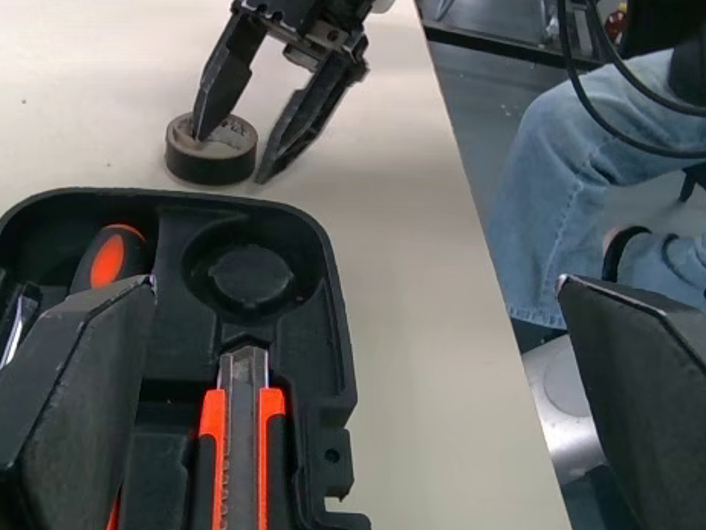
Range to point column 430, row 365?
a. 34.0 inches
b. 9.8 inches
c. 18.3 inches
b.

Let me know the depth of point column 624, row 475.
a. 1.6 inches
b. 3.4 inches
b.

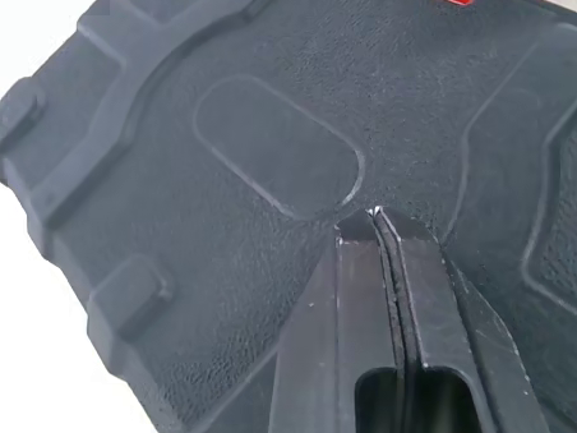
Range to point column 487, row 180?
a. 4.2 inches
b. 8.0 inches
a.

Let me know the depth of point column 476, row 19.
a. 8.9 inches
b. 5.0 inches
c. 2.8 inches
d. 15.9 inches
b.

